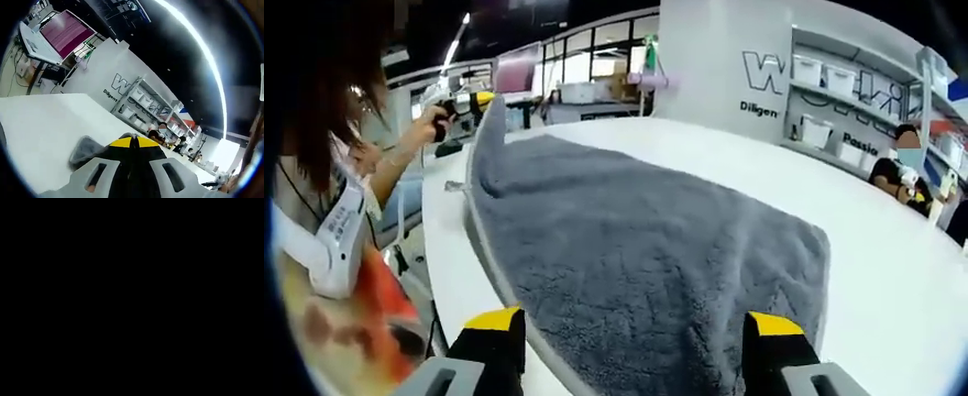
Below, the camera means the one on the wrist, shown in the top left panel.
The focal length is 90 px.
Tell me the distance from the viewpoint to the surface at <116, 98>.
That's 274.0cm.

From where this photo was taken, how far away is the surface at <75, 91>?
It's 219.2cm away.

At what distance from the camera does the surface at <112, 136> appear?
Close to 42.9cm.

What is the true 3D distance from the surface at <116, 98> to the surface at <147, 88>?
Best guess: 102.5cm.

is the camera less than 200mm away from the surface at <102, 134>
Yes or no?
no

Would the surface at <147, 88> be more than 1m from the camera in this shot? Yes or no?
yes

